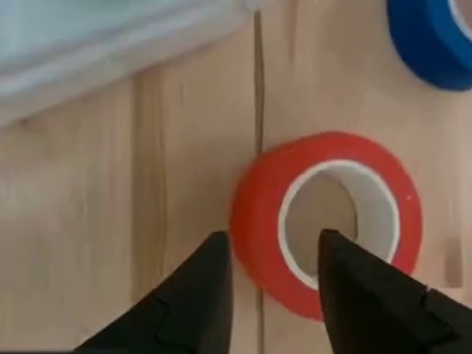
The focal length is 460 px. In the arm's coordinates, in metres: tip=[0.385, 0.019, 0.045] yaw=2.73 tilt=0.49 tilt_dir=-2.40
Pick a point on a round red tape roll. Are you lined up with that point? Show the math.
Round red tape roll: at (339, 154)
Going straight down, the gripper lands at: (249, 248)
Offset right in the picture: about 0.030 m
Offset up in the picture: about 0.031 m
Picture right, in the arm's axes = (cos(yaw), sin(yaw)) = (cos(2.73), sin(2.73)) = (-0.916, 0.400)
Picture up, in the arm's axes = (-sin(yaw), cos(yaw)) = (-0.400, -0.916)
Move = offset right * picture right + offset up * picture up = 0.030 * (-0.916, 0.400) + 0.031 * (-0.400, -0.916) = (-0.040, -0.016) m
Target = tip + move = (0.385, 0.019) + (-0.040, -0.016) = (0.345, 0.003) m
Length of the move = sqrt((-0.040)^2 + (-0.016)^2) = 0.043 m
Lined up (within 0.02 m)? 0.043 >= 0.02, so no
